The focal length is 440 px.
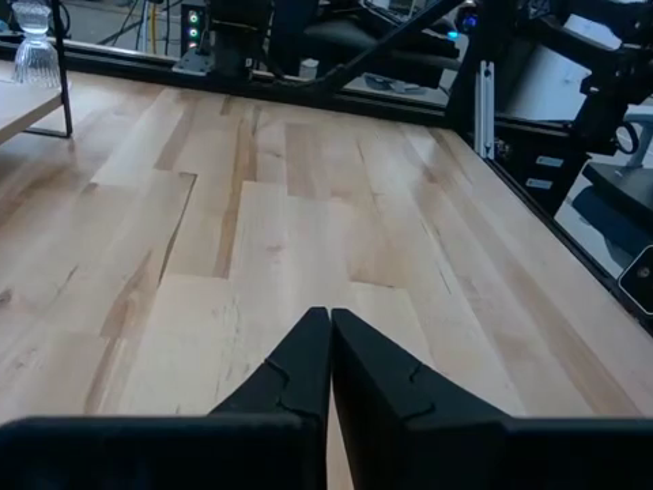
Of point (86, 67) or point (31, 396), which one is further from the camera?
point (86, 67)

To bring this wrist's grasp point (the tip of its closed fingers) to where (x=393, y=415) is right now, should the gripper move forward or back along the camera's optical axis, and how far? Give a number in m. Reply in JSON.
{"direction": "back", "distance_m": 0.049}

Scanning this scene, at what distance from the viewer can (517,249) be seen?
383 millimetres

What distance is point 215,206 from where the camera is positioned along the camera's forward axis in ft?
1.078

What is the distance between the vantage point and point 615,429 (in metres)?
0.036

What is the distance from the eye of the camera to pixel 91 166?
1.098 ft

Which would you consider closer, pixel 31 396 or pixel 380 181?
pixel 31 396

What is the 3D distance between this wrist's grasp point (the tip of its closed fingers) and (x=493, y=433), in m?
0.074

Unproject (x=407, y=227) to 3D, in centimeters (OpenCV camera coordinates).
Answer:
(6.5, -1.4, 36.9)

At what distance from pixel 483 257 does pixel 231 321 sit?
0.704ft

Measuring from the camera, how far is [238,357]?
0.215m

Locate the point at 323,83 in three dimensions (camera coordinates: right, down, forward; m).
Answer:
(-0.006, -0.227, 0.623)

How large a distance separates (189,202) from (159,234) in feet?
0.167

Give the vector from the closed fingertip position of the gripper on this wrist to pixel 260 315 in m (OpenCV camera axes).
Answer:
(-0.038, 0.019, 0.133)

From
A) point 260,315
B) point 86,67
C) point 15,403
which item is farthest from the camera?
point 86,67

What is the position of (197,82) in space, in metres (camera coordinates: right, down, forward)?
(-0.173, -0.218, 0.579)

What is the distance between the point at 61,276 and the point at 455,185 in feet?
1.243

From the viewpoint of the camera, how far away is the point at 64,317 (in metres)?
0.207

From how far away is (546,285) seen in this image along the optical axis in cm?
34.3

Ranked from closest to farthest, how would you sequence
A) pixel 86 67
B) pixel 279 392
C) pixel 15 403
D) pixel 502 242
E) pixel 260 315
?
pixel 279 392 < pixel 15 403 < pixel 260 315 < pixel 502 242 < pixel 86 67

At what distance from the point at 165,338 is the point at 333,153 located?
0.316 metres

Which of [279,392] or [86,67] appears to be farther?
[86,67]

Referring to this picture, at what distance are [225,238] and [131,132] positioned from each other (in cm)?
19.2

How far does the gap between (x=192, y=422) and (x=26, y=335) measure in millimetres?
207

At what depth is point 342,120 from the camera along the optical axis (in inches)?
22.94

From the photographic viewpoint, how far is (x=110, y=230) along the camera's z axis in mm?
274

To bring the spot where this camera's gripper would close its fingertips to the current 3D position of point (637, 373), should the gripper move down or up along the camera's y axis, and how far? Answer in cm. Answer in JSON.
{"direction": "down", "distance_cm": 5.8}
